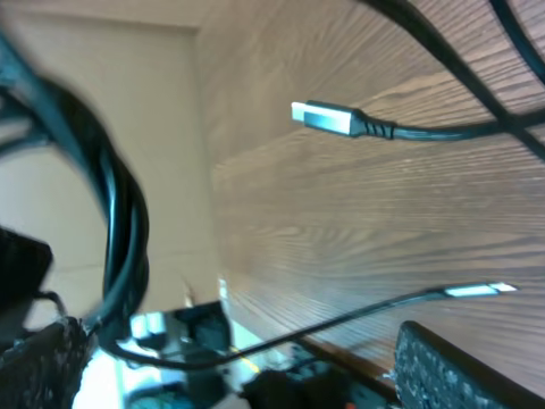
Of the surface at x=321, y=215 and the surface at x=392, y=116, is the latter farther from the camera?
=> No
Estimate the distance between the camera and the surface at x=6, y=198. Tell me briefly.
=> Its depth is about 0.826 m.
At what distance from the camera does the surface at x=216, y=19 appear? Tell me briefly.
=> The surface at x=216, y=19 sits about 0.866 m away.
Tell me how far into the scene the surface at x=190, y=46 sits, measured from the camera. Tell me briefly.
=> It's about 1.038 m away.
Work out which of the surface at x=181, y=306 and the surface at x=450, y=285 is closer to the camera. Tell me briefly.
=> Looks like the surface at x=450, y=285.
Estimate the true distance between the surface at x=181, y=306 and the surface at x=450, y=285. Tell me briefly.
=> Just about 0.750 m.
